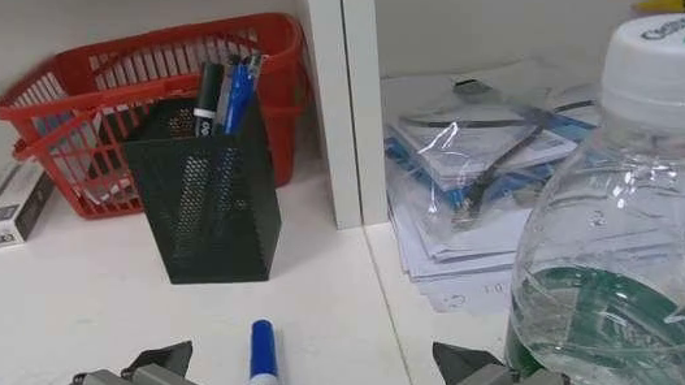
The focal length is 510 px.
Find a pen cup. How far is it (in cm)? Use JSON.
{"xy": [207, 189], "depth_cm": 31.1}
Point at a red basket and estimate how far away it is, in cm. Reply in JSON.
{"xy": [74, 108], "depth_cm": 37.4}
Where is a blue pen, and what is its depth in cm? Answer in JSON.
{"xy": [261, 364], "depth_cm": 27.0}
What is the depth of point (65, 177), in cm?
42.3
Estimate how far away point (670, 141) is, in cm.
12.6
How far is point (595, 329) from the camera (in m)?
0.145
